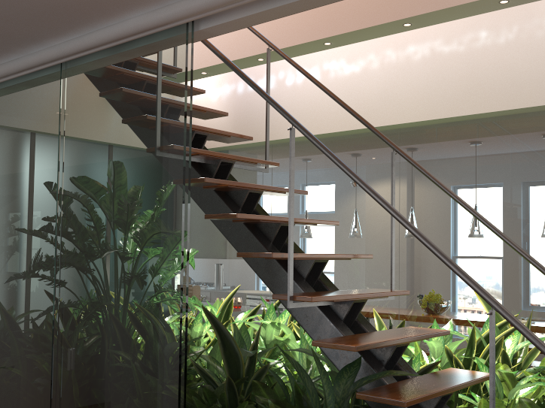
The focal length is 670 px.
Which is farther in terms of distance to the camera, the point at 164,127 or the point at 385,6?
the point at 385,6

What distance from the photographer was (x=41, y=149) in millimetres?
3395

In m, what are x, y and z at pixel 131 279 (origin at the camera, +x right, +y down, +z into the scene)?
(-0.61, 0.33, 2.86)

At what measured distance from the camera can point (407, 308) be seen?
4.75 meters

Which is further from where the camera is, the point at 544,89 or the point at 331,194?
the point at 331,194

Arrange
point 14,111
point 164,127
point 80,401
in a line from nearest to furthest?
point 164,127 < point 80,401 < point 14,111

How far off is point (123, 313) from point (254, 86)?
1130 millimetres

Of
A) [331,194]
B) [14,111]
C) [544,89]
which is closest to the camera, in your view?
[14,111]

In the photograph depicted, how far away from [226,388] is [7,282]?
142cm

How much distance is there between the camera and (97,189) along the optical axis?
10.1 feet

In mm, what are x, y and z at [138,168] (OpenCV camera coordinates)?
(-580, -153, 2877)

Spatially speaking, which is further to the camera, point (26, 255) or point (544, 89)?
point (544, 89)

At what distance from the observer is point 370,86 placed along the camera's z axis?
4.90m

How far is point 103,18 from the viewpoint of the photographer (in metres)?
2.86

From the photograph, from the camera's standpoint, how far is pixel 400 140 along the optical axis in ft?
16.0

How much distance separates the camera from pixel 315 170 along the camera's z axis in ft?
17.5

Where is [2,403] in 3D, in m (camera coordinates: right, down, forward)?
(-1.44, 1.07, 3.50)

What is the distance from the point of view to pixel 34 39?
315 centimetres

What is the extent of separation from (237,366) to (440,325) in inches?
76.0

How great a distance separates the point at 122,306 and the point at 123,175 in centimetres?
58

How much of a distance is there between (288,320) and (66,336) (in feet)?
6.89

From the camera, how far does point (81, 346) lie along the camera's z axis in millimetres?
3067

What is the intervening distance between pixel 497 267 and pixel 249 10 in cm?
262
